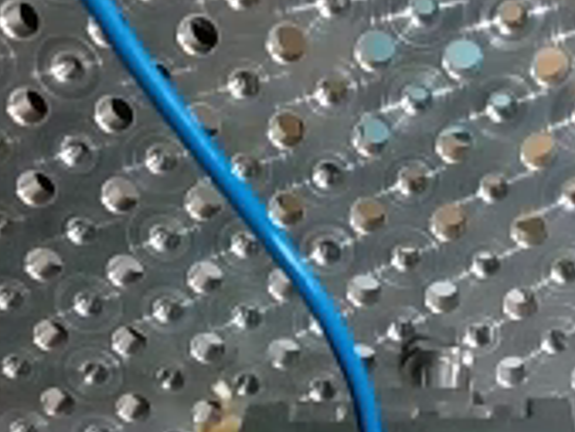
1. Estimate how far from the lens the point at (440,25) is.
[A] 108 mm [B] 235 mm
[B]
2. How far off is the point at (86,202) from whoever took this picture?
[A] 735 mm [B] 264 mm [C] 440 mm [D] 1226 mm
[B]
3. What's the camera's distance to the point at (430,195)?
[A] 249 mm [B] 152 mm
[A]
4. Can you tell how far the point at (420,253) is from the camera?
[A] 255 mm [B] 490 mm
[A]
5. Estimate the camera's range to the point at (8,270).
[A] 51 mm [B] 157 mm [C] 274 mm [D] 90 mm
[C]
6. How far away does the point at (549,253) sit from the point where this was shot?
[A] 249 mm [B] 154 mm
[A]
